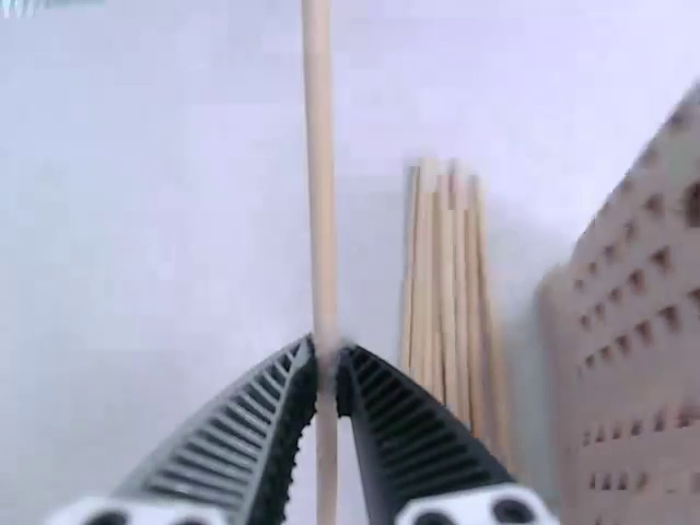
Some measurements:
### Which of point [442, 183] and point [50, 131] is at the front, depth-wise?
point [442, 183]

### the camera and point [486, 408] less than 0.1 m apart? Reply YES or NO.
NO

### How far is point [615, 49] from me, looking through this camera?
0.272 m

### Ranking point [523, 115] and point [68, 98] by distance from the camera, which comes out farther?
point [68, 98]

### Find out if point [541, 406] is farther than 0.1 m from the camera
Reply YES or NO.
YES

